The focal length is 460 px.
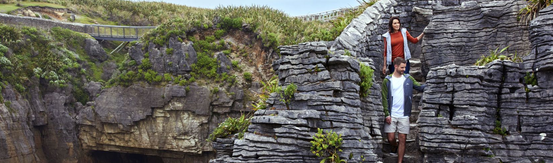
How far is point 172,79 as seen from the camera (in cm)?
2247

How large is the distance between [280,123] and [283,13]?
1661 centimetres

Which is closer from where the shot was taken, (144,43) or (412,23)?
(412,23)

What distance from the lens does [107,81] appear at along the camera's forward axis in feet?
85.4

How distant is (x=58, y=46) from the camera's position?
26101 millimetres

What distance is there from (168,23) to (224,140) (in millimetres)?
14295

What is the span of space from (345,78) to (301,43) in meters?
0.97

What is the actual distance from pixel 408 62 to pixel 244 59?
13781 millimetres

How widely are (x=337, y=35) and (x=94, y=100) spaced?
17.1 m

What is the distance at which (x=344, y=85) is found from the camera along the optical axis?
7639 millimetres

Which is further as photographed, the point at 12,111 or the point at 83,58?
the point at 83,58

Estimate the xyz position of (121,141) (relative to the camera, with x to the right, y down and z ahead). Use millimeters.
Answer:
(-7913, 3080, 23500)

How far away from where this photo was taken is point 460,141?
7.44 meters

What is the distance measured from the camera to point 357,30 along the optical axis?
33.6 ft

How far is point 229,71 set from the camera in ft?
73.1

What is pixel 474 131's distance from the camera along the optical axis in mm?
7524

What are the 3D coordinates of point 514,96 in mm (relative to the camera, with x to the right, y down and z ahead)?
(4113, 254, 7742)

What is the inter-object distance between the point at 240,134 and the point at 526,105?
5.67 m

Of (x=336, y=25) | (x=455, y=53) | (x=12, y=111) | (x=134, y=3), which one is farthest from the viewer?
(x=134, y=3)

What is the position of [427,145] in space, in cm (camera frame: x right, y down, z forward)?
(255, 108, 762)

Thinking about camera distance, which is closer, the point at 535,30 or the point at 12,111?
the point at 535,30

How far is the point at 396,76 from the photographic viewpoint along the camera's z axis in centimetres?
803

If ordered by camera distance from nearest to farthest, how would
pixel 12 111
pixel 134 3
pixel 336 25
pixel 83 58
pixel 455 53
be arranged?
pixel 455 53 → pixel 336 25 → pixel 12 111 → pixel 83 58 → pixel 134 3
